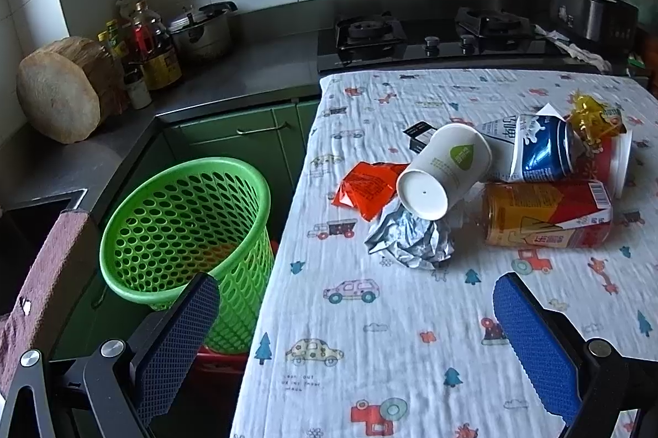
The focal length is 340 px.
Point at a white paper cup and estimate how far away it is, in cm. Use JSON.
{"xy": [445, 171], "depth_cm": 28.5}
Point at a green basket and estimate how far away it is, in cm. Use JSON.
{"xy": [188, 238], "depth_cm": 56.2}
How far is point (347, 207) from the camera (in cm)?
41.8
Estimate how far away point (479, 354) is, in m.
0.256
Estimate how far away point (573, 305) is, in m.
0.272
